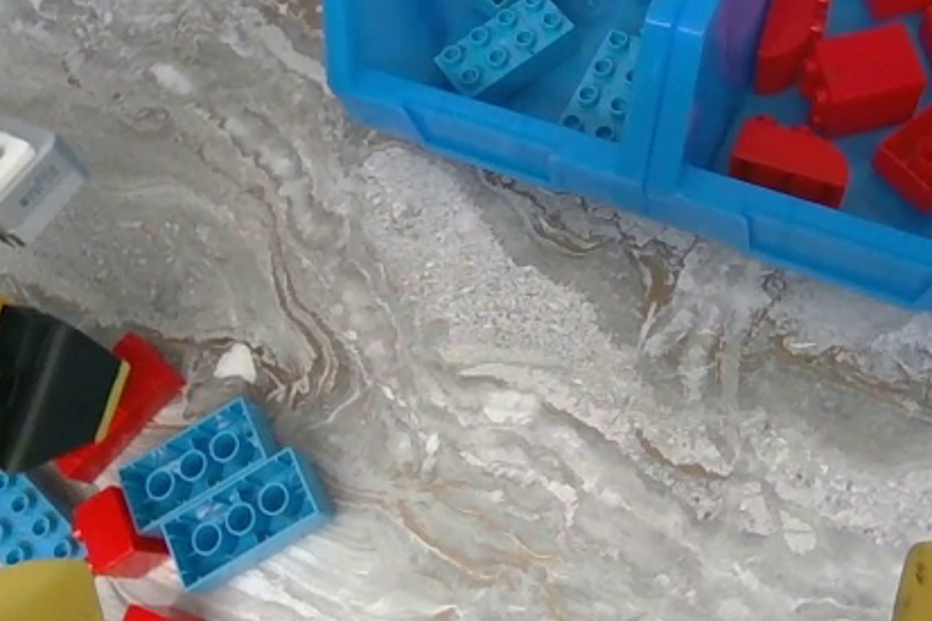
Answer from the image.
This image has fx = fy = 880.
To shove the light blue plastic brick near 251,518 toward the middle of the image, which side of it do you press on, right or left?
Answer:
Left.
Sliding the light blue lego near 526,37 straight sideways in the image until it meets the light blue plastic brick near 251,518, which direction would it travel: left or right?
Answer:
Left.
